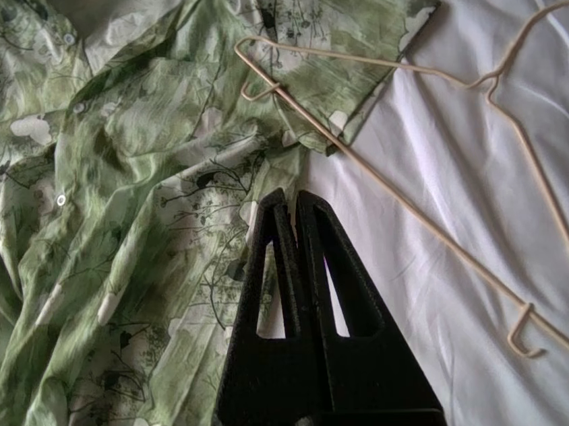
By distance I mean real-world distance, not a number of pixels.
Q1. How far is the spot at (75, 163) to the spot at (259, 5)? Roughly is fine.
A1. about 10 inches

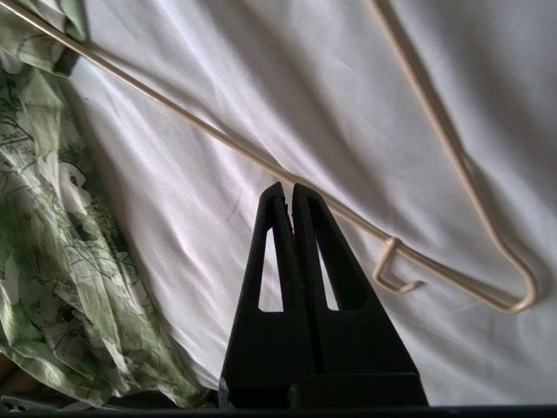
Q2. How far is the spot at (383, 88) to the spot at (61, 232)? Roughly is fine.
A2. about 10 inches

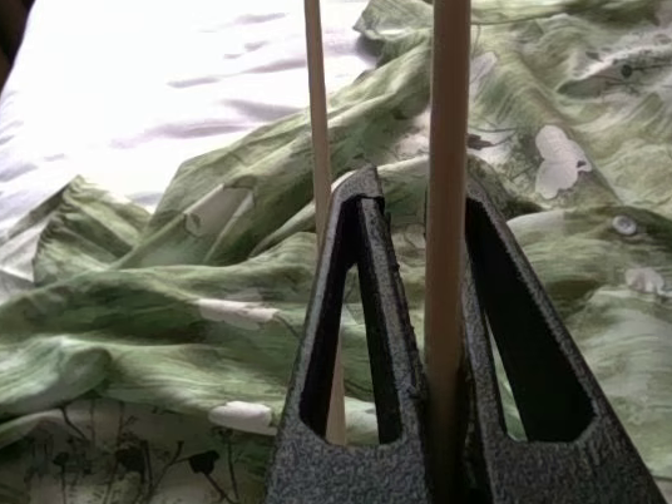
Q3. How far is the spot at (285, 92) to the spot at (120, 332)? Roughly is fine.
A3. about 10 inches

